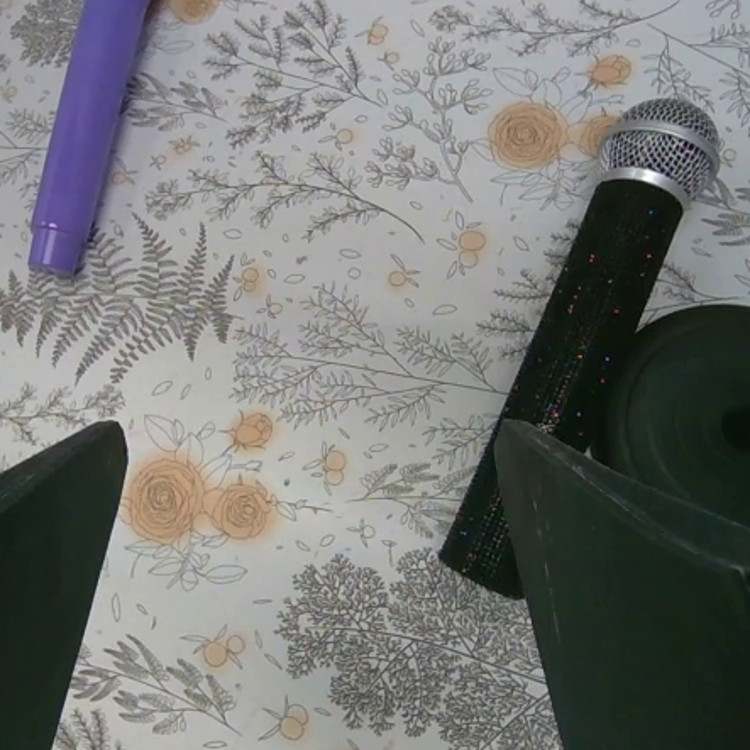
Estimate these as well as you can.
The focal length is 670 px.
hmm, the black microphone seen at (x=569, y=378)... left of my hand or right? right
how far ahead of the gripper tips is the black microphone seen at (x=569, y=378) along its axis about 8.9 centimeters
